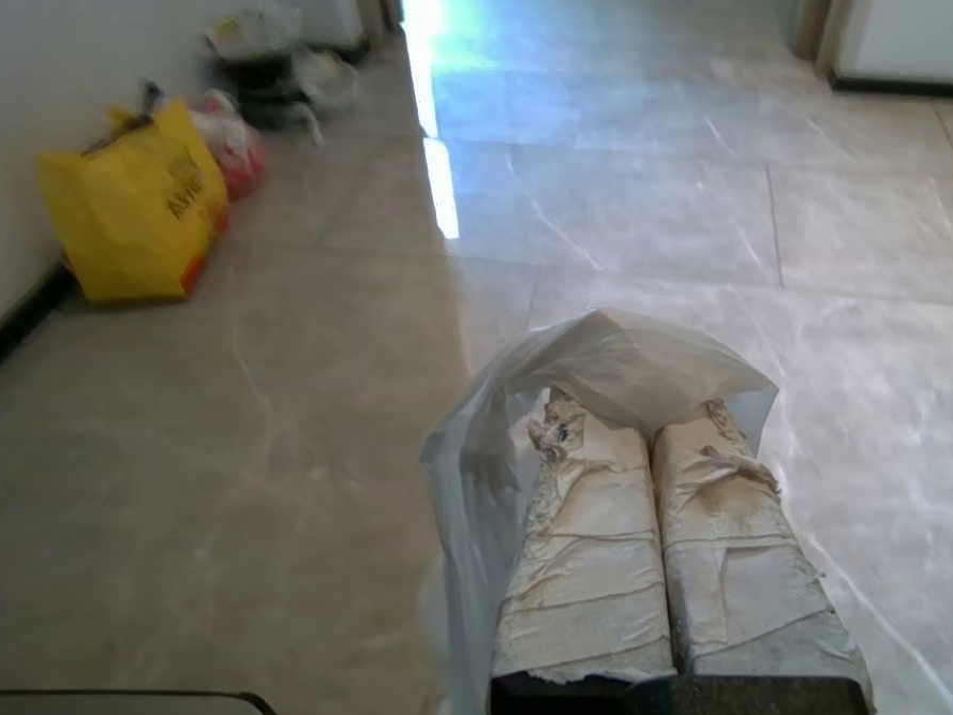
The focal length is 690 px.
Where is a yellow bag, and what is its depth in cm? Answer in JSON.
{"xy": [132, 191], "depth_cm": 102.5}
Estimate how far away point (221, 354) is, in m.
1.064
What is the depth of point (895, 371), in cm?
104.9
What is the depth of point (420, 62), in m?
1.790
